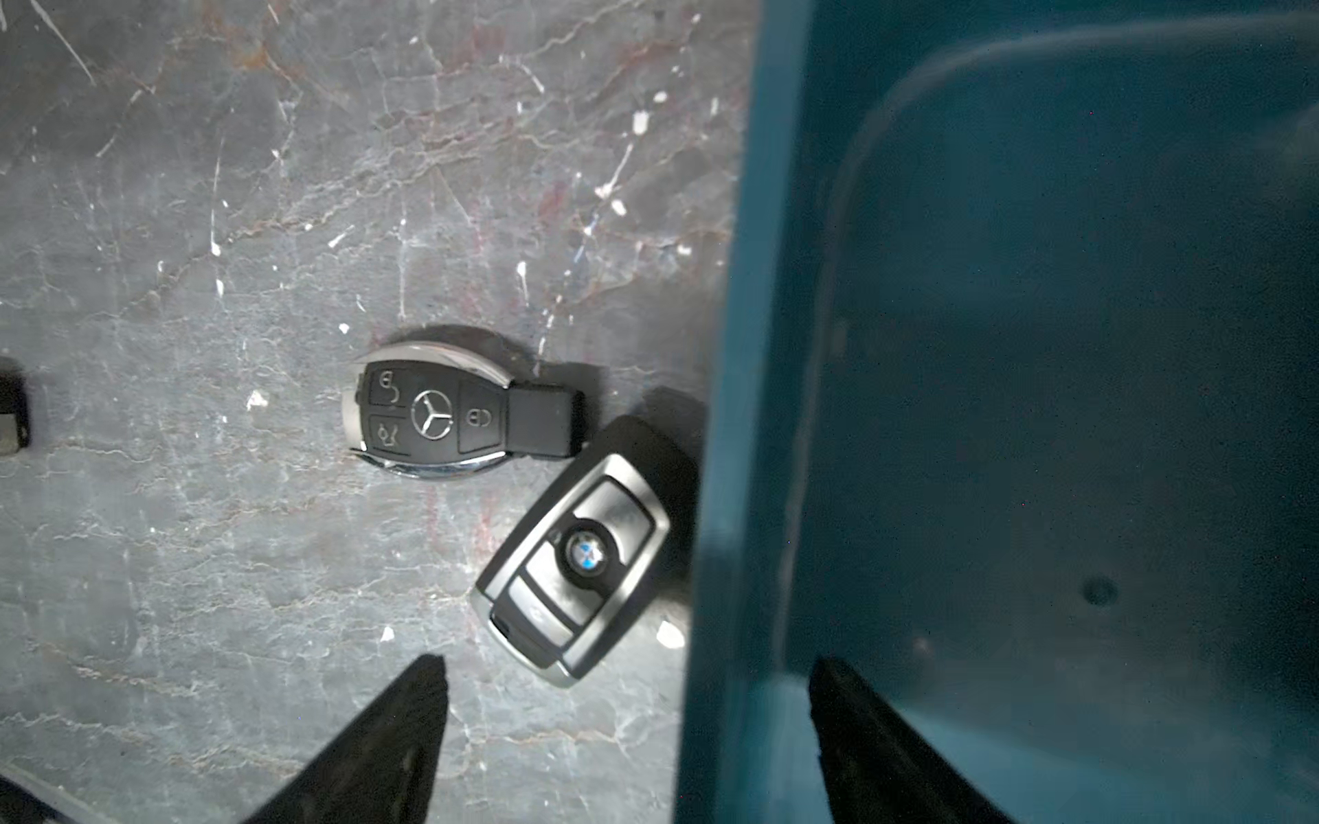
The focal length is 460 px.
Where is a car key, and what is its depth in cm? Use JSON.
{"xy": [570, 581], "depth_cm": 11.5}
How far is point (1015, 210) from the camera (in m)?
0.10
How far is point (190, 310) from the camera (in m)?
0.17
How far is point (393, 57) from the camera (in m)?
0.14
